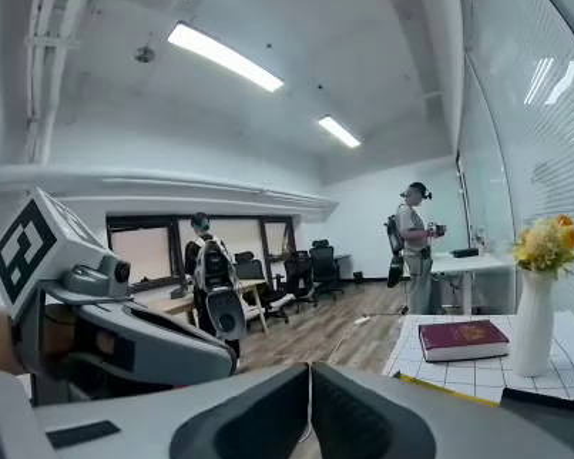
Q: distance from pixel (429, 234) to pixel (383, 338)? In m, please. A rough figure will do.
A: 1.19
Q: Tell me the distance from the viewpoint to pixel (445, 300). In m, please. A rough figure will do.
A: 2.25
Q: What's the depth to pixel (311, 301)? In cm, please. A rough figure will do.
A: 384
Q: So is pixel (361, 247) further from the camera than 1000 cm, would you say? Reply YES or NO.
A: NO.
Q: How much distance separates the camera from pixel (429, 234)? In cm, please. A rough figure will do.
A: 184
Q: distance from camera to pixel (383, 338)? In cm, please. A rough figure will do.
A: 196
